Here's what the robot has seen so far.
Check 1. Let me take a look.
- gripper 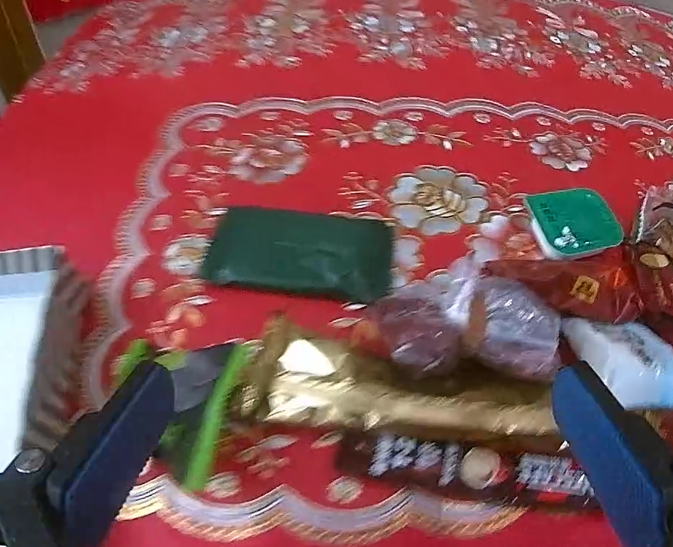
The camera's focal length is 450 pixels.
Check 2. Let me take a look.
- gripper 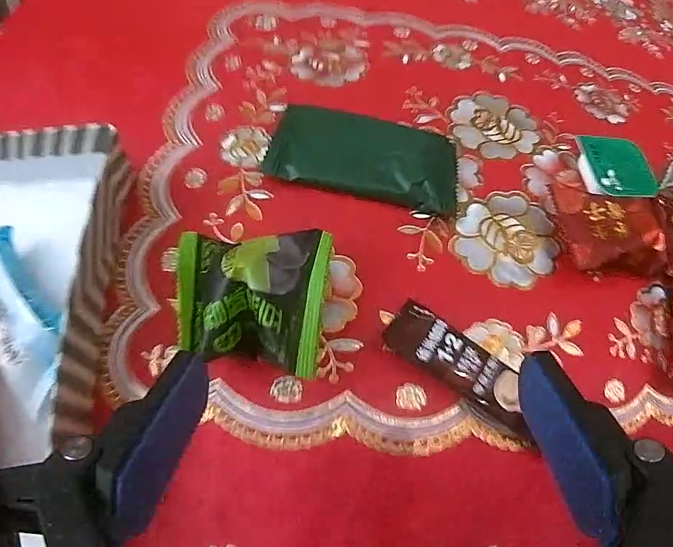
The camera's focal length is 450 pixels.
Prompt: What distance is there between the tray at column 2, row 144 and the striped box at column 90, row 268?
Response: 9 centimeters.

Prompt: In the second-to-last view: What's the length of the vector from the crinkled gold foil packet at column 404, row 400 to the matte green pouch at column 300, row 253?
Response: 9 centimeters.

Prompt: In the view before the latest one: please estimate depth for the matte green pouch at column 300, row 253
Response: 22 centimeters.

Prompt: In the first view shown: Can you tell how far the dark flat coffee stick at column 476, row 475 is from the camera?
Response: 16 centimeters.

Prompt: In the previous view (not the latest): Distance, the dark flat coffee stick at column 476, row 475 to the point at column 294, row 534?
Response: 8 centimeters.

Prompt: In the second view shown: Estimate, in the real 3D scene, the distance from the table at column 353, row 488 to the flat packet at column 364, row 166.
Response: 14 centimeters.

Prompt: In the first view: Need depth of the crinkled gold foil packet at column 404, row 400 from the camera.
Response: 16 centimeters.

